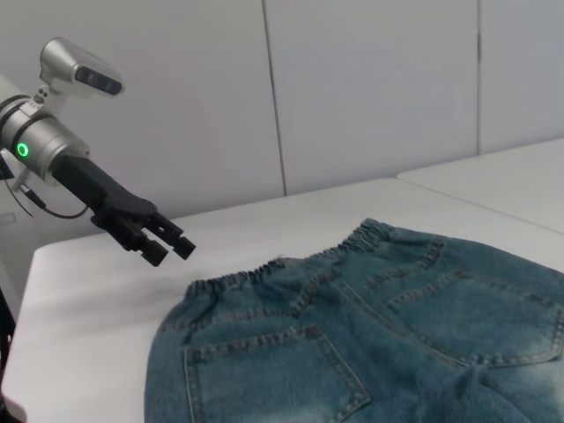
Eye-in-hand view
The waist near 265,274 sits 22 in from the camera.
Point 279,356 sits 17 in from the camera.
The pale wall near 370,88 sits 37 in from the camera.
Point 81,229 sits 33 in from the camera.
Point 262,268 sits 23 in from the camera.
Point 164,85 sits 32 in from the camera.
